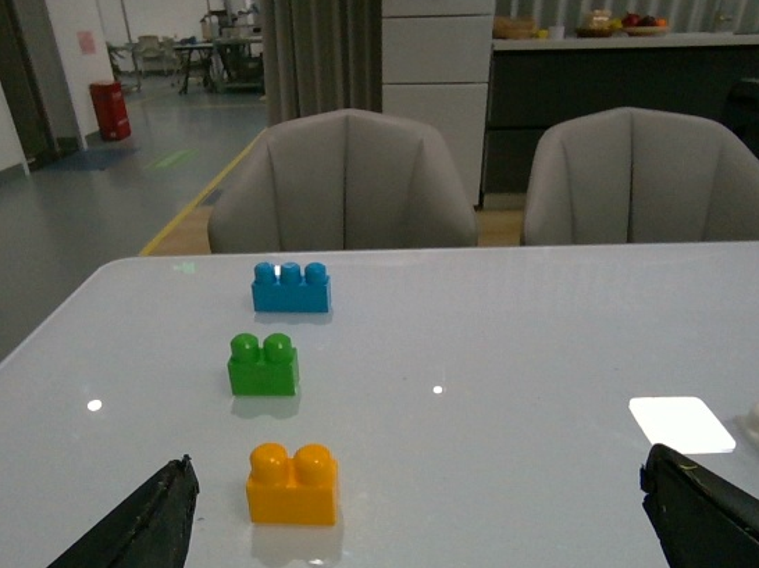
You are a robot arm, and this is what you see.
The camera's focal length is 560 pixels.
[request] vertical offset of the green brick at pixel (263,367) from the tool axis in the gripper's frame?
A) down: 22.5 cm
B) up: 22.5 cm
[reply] A)
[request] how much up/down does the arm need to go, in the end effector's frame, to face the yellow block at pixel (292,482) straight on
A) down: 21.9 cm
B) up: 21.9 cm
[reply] A)
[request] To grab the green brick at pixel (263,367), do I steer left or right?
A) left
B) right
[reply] A)
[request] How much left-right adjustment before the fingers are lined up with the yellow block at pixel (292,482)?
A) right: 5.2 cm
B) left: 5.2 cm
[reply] B)
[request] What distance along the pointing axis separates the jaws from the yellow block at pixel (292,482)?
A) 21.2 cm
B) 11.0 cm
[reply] A)
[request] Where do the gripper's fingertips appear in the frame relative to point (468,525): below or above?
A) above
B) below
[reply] A)
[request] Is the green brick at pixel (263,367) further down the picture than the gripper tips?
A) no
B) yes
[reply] A)
